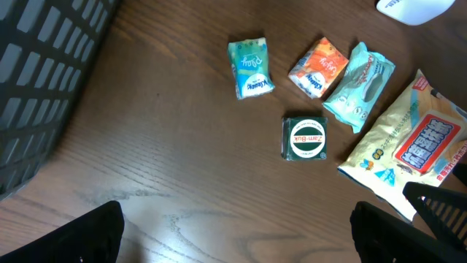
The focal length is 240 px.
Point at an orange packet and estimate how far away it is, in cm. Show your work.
Position in the image: (317, 69)
Edges: (301, 88), (336, 49)
Span in the image = √((336 − 301)² + (88 − 49)²) = 52 px
True span ≈ 7.5 cm
Depth = focal length × true span ÷ span in the image = 240 × 7.5 ÷ 52 = 34.6 cm
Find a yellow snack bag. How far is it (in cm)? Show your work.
Position in the image: (411, 149)
Edges: (375, 193), (450, 101)
Span in the image = √((450 − 375)² + (193 − 101)²) = 119 px
True span ≈ 17.1 cm
Depth = focal length × true span ÷ span in the image = 240 × 17.1 ÷ 119 = 34.5 cm
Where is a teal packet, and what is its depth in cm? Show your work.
Position in the image: (351, 101)
Edges: (342, 78), (377, 98)
Span in the image = √((377 − 342)² + (98 − 78)²) = 40 px
True span ≈ 5.6 cm
Depth = focal length × true span ÷ span in the image = 240 × 5.6 ÷ 40 = 33.6 cm
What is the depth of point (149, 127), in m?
0.33
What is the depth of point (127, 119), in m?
0.32
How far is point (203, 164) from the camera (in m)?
0.34
